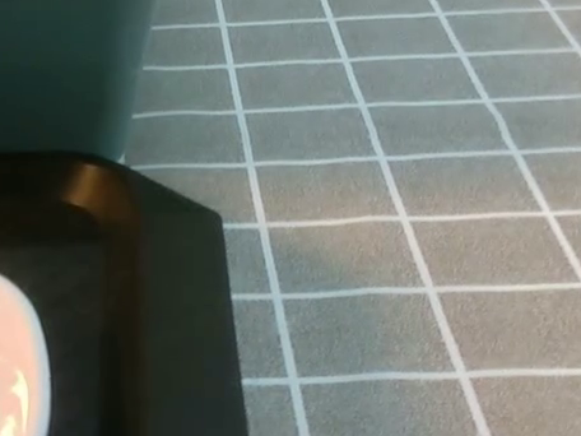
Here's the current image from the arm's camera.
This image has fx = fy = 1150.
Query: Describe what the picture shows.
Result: A black tray holding a pale pink rounded object sits at the left beside a teal object, on a grey surface patterned with white grid lines.
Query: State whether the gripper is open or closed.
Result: Can't tell; no gripper clearly visible
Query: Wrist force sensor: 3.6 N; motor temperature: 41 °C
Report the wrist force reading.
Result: 3.6 N
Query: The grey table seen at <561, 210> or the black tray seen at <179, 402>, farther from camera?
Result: The grey table.
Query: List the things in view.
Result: Black tray, pale pink rounded object, teal object, grey surface with white grid lines
